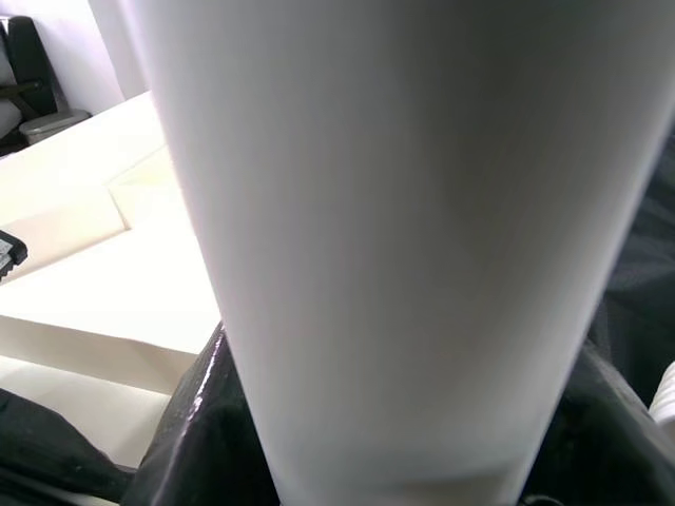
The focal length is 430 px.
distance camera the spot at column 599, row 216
Somewhere near 0.051m.
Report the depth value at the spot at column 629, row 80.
That's 0.043m.
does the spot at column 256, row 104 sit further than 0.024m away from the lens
Yes.
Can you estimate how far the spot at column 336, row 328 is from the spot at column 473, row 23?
Estimated: 0.037m.
